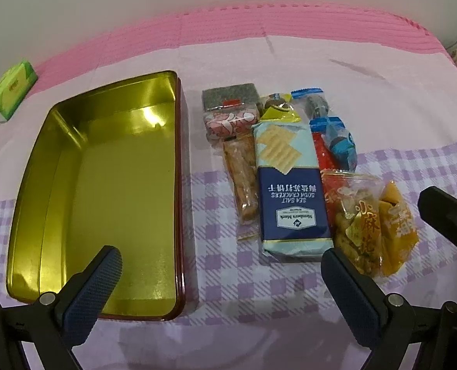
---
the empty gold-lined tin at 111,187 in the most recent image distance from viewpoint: 8.9 in.
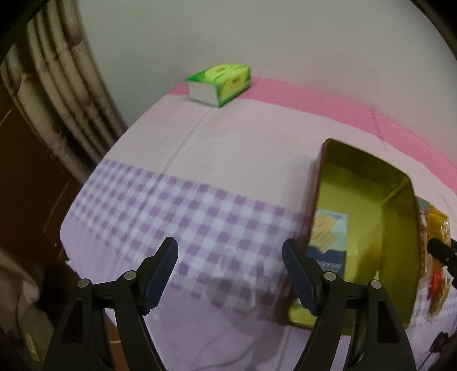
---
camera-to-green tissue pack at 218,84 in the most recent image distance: 12.0 in.
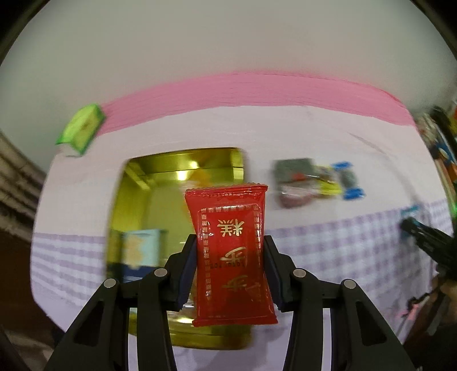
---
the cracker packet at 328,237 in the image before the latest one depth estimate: 6.9 in.
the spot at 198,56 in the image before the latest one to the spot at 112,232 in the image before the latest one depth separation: 8.2 in.
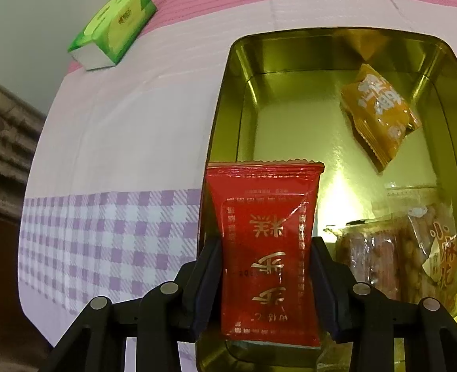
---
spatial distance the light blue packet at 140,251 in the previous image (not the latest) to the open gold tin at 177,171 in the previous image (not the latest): 5.3 in.
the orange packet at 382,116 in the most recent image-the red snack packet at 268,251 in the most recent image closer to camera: The red snack packet.
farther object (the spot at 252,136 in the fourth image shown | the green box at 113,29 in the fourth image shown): The green box at 113,29 in the fourth image shown.
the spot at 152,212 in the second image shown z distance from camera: 8.9 in.
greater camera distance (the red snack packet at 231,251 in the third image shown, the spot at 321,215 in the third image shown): The spot at 321,215 in the third image shown.
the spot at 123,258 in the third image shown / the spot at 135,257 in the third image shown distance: 0.9 in.
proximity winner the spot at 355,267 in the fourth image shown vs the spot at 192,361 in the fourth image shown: The spot at 355,267 in the fourth image shown.
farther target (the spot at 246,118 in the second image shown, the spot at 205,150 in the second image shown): The spot at 246,118 in the second image shown.
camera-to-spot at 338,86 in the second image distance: 13.7 in.
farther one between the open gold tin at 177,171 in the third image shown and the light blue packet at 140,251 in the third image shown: The open gold tin.
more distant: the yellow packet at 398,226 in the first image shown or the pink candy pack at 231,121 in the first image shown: The pink candy pack.
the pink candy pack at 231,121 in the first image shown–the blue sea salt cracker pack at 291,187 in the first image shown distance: 3.3 in.
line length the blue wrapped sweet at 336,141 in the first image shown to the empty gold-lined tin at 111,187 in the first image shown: 8.9 in.
